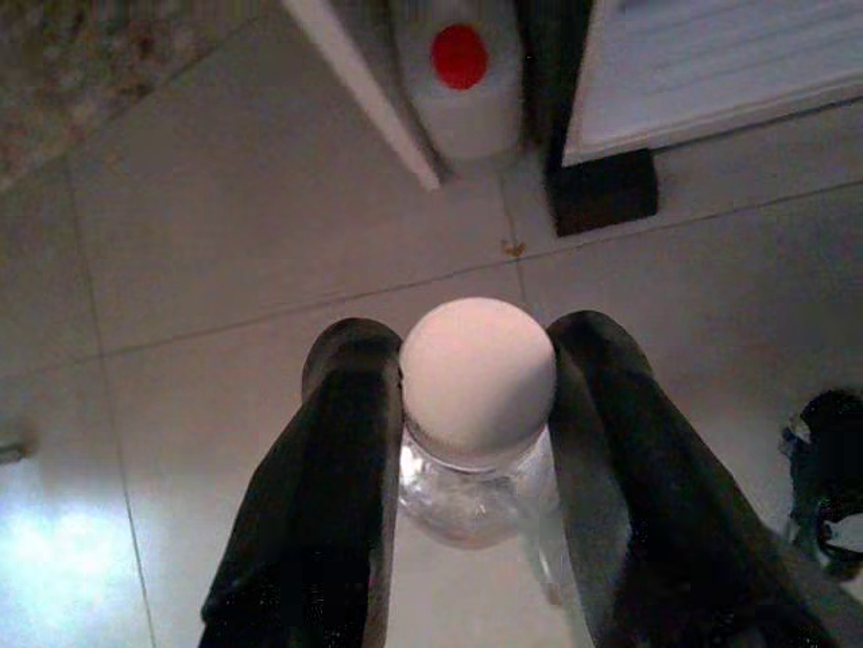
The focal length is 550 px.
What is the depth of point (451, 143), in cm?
49.5
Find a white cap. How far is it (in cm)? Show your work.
Position in the image: (478, 358)
Edges: (478, 299), (478, 469)
Size in the image = 469 − 299 = 170 px
Actual size ≈ 2.8 cm
Depth = focal length × actual size ÷ size in the image = 550 × 2.8 ÷ 170 = 9.1 cm
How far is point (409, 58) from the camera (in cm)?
41.9
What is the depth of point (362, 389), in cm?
7.4
